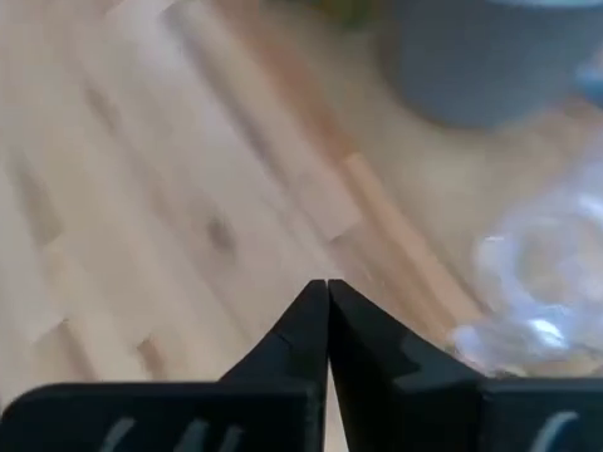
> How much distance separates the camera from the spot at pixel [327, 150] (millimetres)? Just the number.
345
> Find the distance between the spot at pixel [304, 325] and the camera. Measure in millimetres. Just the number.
76
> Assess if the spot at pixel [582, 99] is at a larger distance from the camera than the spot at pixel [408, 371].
yes
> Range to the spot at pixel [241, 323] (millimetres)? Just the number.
333
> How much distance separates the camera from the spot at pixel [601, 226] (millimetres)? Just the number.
309
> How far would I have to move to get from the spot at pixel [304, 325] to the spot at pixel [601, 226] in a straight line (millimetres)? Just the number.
323
